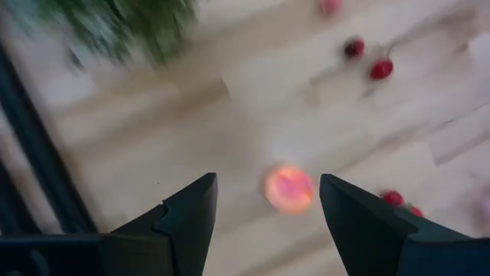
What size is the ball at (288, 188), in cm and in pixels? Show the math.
True size ≈ 6.6 cm
Edge pixels: (269, 169), (307, 207)
Size in pixels = √((307 - 269)² + (207 - 169)²) = 54 px
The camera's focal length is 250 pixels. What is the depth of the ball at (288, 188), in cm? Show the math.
Distance = focal length · true size / size in pixels = 250 · 6.6 / 54 = 30.6 cm
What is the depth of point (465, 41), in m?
0.340
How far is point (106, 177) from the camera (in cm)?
29.0
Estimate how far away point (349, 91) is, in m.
0.325
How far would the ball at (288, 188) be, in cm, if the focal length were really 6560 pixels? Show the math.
Distance = focal length · true size / size in pixels = 6560 · 6.6 / 54 = 801.8 cm
